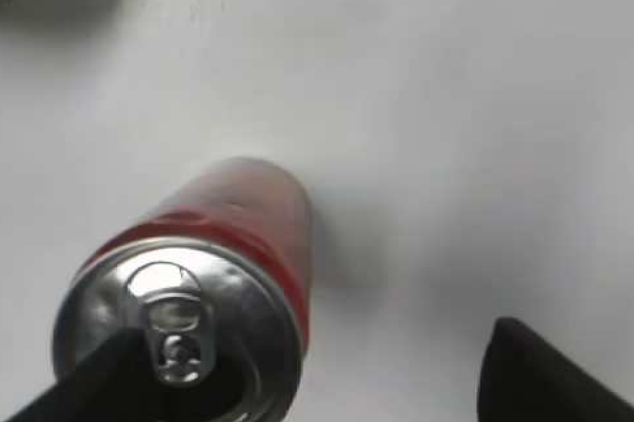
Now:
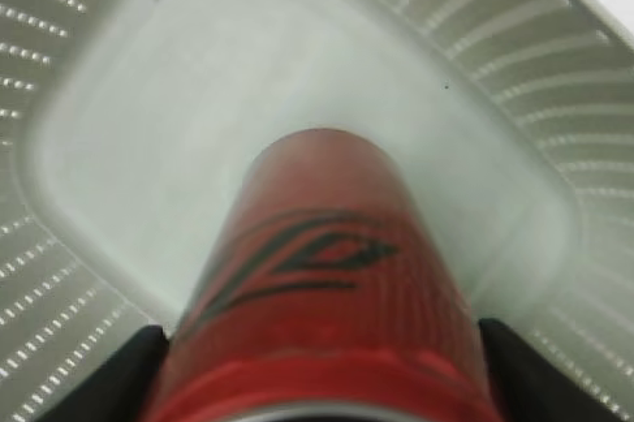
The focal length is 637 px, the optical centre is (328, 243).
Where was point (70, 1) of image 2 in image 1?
out of view
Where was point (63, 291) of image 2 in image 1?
out of view
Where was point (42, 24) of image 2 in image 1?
out of view
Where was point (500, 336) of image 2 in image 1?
on the gripper
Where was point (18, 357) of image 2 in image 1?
out of view
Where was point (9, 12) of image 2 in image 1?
out of view
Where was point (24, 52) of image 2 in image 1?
out of view
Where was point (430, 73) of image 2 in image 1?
out of view
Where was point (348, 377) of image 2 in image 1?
moved
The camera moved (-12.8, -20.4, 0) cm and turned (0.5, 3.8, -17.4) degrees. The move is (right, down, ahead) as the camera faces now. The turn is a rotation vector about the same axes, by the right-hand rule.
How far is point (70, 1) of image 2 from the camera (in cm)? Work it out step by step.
Match in image 1: out of view, so can't triangulate
Depth: about 18.6 cm
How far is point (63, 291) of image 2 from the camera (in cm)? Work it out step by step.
Match in image 1: out of view, so can't triangulate
Depth: about 20.0 cm
